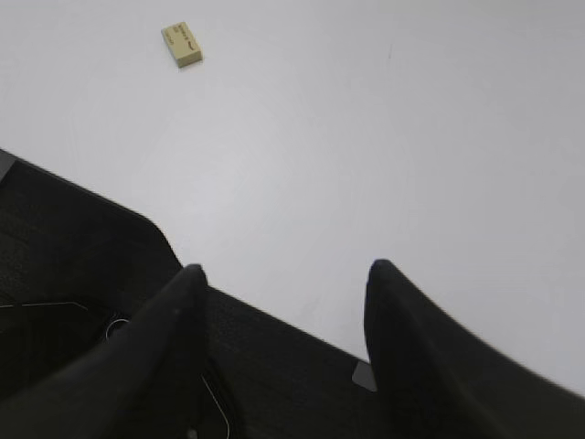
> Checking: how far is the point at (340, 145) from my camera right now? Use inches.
13.6
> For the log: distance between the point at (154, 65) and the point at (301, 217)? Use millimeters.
173
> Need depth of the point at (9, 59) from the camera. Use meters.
0.359
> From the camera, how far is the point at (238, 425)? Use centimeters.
88.8
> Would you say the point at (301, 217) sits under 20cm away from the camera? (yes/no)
No.
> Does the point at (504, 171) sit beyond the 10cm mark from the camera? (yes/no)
Yes.
